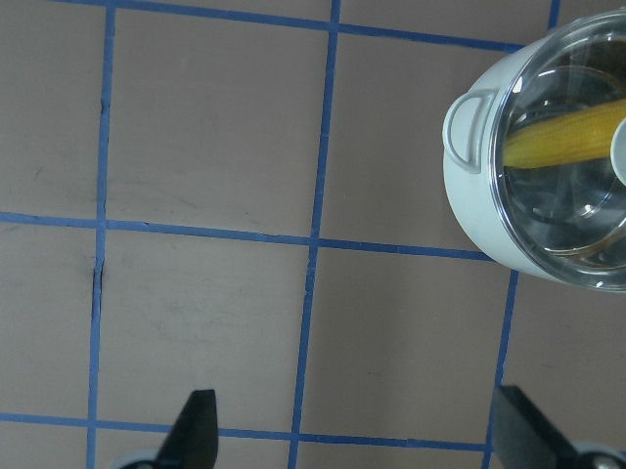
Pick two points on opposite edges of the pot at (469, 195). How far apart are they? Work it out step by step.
Actual size ~ 20.7 cm
Opposite edges: (534, 42), (534, 275)
Apparent size = 275 - 42 = 233 px
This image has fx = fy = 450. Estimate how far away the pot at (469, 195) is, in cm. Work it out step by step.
Distance from the camera = focal length * actual size / apparent size = 450 * 20.7 / 233 = 40.0 cm
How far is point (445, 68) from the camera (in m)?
0.507
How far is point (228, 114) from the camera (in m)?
0.502
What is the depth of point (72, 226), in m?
0.507
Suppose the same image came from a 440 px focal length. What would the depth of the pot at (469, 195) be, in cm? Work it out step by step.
Distance from the camera = focal length * actual size / apparent size = 440 * 20.7 / 233 = 39.1 cm
